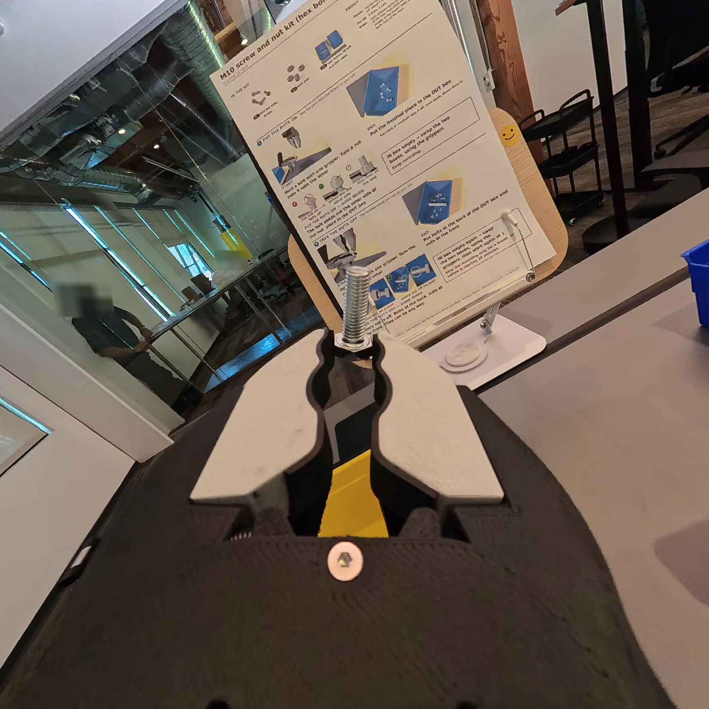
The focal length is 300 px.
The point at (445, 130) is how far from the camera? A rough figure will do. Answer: Approximately 15 in.
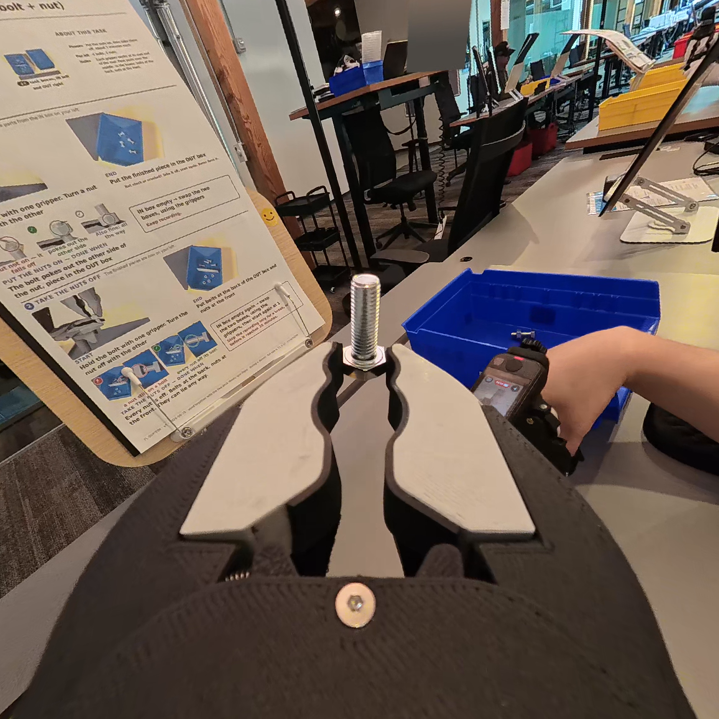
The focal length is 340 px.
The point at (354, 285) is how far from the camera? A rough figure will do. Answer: Approximately 4 in.
